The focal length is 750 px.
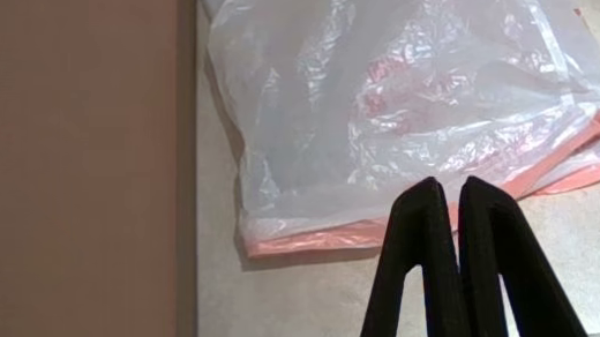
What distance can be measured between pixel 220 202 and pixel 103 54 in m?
0.219

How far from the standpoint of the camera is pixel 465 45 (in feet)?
2.489

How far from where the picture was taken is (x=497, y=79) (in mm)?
754

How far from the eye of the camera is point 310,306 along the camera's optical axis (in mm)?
682

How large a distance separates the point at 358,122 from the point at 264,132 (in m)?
0.090

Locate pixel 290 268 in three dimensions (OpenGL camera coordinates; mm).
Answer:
(-10, -92, -697)

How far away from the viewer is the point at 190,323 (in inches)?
26.17

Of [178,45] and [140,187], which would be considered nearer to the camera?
[140,187]

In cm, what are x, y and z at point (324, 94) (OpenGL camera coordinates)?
(2.2, 6.7, -70.4)

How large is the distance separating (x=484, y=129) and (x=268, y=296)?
0.863 feet

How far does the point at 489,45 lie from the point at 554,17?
0.078 meters

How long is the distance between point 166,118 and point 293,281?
18.1cm

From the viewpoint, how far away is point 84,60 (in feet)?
1.697

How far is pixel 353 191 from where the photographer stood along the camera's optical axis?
69.2 cm

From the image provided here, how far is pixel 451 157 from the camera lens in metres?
0.720

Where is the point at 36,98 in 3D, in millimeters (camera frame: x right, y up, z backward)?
(-153, 39, -465)

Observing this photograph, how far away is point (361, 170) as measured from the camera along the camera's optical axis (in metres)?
0.705

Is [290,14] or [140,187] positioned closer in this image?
[140,187]

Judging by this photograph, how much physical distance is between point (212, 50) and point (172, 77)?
0.086 meters

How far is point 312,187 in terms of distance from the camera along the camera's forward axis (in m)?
0.682
